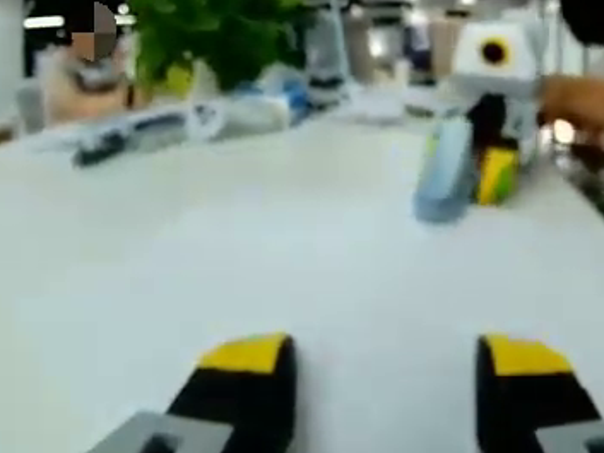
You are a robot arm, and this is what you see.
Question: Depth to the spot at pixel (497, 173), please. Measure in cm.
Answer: Estimated at 21.8 cm.

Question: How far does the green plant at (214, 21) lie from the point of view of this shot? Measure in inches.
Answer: Its depth is about 17.1 in.

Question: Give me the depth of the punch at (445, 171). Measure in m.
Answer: Around 0.204 m.

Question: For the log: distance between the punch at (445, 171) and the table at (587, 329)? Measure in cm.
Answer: That's roughly 12.5 cm.

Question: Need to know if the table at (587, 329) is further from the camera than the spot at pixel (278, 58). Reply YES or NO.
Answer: NO

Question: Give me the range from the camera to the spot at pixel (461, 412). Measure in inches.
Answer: Maybe 3.8 in.

